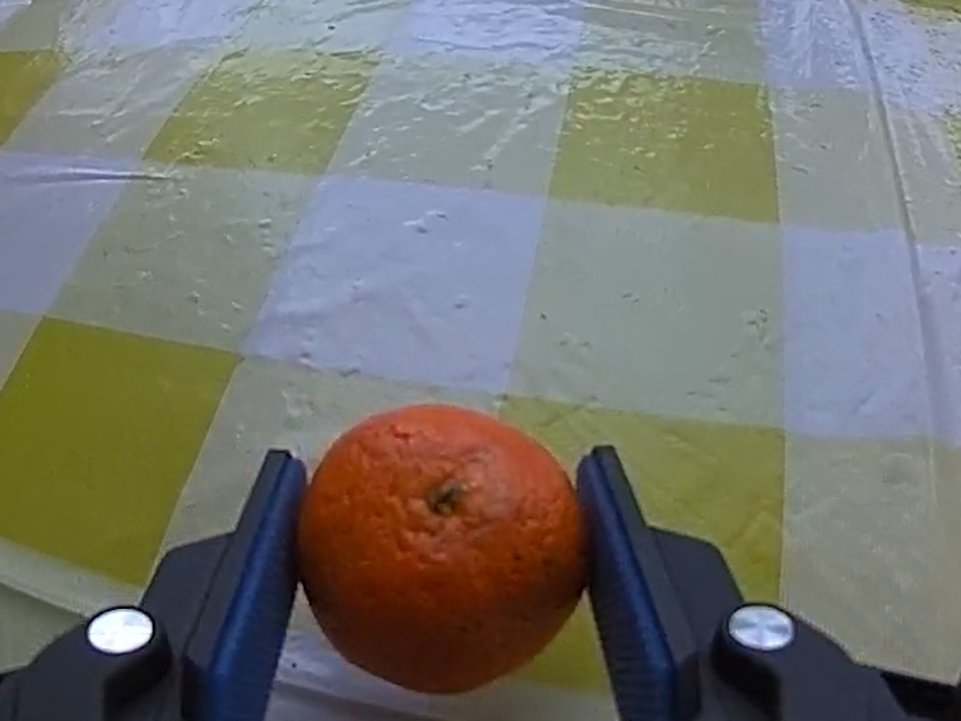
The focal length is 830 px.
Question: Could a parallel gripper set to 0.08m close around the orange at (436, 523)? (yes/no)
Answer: Yes

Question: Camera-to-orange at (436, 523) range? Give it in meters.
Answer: 0.100m

